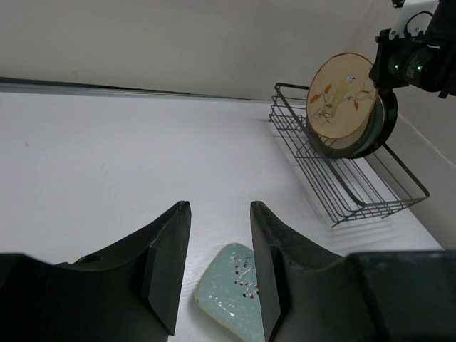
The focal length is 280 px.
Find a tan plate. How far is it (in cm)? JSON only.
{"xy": [343, 92], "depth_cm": 64.7}
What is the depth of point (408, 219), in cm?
73.7
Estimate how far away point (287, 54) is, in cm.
83.3
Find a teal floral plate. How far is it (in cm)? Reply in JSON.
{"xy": [226, 292], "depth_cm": 42.8}
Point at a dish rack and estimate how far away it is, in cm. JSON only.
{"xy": [374, 185], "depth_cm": 79.3}
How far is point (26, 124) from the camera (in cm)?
52.1
